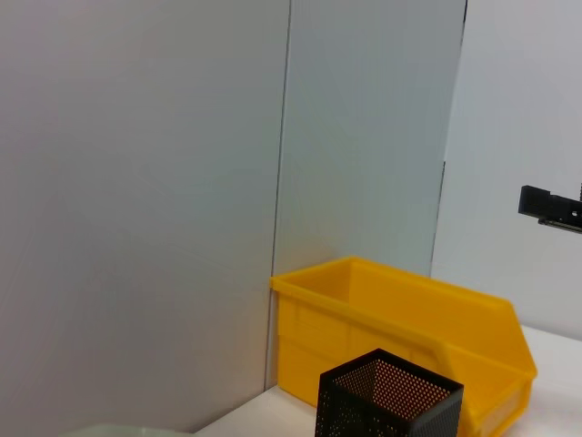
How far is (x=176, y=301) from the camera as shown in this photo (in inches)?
17.53

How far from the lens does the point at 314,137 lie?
1.795 feet

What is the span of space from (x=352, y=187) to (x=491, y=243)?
305mm

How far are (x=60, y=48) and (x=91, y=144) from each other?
6.0 centimetres

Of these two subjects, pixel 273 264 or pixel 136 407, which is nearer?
pixel 136 407

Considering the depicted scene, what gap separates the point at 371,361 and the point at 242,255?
0.491 ft

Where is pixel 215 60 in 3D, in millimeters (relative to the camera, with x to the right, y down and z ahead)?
(-53, -123, 424)

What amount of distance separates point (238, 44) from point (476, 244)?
536 mm

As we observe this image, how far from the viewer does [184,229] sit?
1.425 ft

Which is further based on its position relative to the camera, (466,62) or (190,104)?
(466,62)

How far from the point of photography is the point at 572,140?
2.394 ft

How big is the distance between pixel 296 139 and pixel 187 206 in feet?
0.469

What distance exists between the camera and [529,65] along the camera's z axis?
0.743 metres

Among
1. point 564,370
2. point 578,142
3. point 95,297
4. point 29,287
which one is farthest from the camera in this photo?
point 578,142

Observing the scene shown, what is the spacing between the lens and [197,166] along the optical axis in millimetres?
432

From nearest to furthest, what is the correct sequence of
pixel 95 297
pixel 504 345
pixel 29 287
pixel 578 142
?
pixel 29 287 < pixel 95 297 < pixel 504 345 < pixel 578 142

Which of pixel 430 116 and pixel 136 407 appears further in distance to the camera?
pixel 430 116

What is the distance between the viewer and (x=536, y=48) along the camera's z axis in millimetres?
735

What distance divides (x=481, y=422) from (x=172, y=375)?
24.8cm

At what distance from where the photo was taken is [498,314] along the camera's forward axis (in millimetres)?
530

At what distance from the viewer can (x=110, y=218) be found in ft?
1.248

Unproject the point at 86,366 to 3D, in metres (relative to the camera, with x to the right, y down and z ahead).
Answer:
(-0.138, 0.101, 0.390)

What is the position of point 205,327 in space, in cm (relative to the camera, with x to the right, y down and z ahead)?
(-6.8, 9.1, 47.8)
